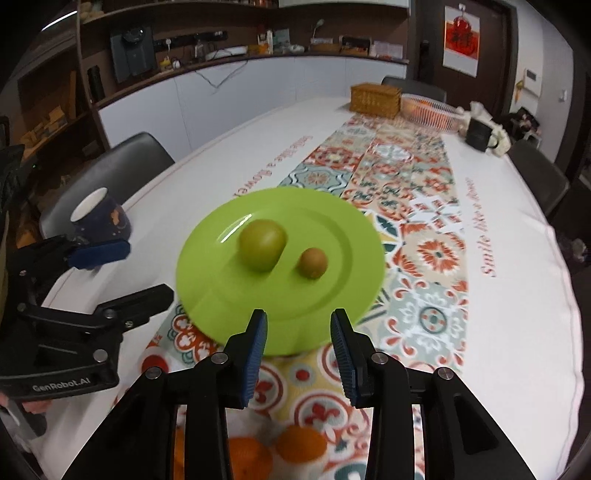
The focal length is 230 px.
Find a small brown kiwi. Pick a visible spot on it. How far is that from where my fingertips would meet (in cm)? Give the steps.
Where the fingertips would meet: at (300, 317), depth ~ 12.9 cm
Small brown kiwi: at (313, 262), depth ~ 21.0 cm
Forward = object depth - fingertip depth = 21.0 - 12.9 = 8.1 cm
Right of the fingertips ~ 1.2 cm
Down from the fingertips ~ -2.9 cm
Straight-line distance = sqrt(forward**2 + right**2 + down**2) = sqrt(8.1**2 + 1.2**2 + (-2.9)**2) = 8.7 cm
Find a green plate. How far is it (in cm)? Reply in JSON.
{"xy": [229, 295], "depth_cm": 21.3}
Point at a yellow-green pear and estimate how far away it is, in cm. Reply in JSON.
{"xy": [262, 244], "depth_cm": 21.1}
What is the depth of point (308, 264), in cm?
21.1
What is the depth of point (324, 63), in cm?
130.4
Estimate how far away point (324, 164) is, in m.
0.384
